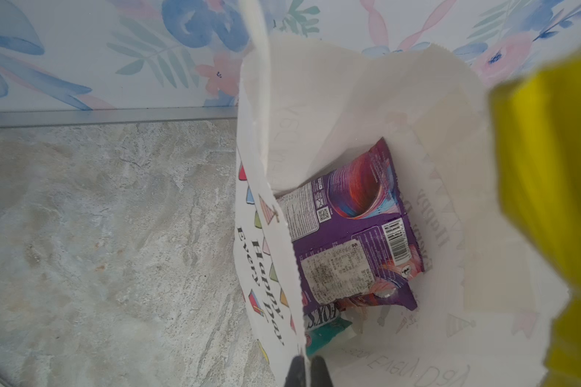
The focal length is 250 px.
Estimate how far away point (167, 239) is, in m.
0.333
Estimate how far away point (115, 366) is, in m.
0.280
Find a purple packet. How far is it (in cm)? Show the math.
Pixel: (358, 237)
Opposite edges: (337, 169), (367, 305)
Size in the image = √((367 - 337)² + (305 - 169)²) = 139 px
Actual size ≈ 12.9 cm
Distance from the camera = focal length · actual size / size in the image = 250 · 12.9 / 139 = 23.2 cm
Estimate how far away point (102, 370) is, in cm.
27.5
